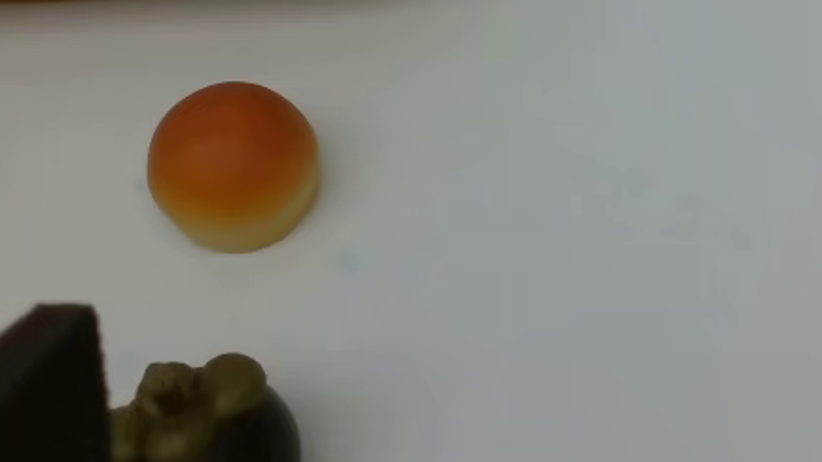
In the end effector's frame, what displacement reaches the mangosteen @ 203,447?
7.7 centimeters left, 16.3 centimeters down and 17.5 centimeters forward
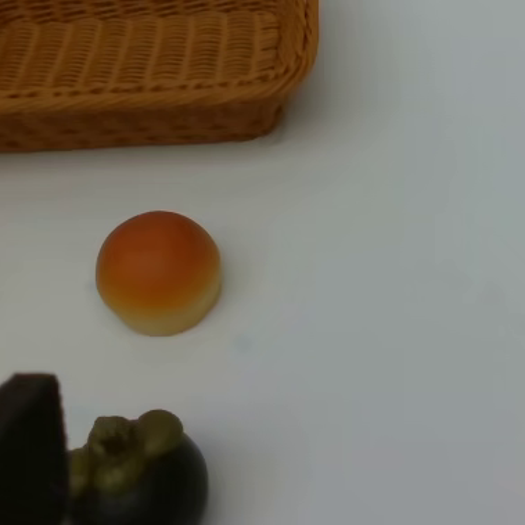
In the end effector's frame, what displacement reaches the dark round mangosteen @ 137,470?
7.6 centimeters left, 16.0 centimeters down and 17.7 centimeters forward
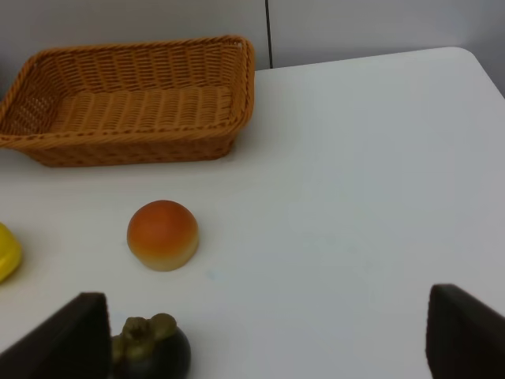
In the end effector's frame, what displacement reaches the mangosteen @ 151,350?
7.6 centimeters left, 16.1 centimeters down and 17.6 centimeters forward
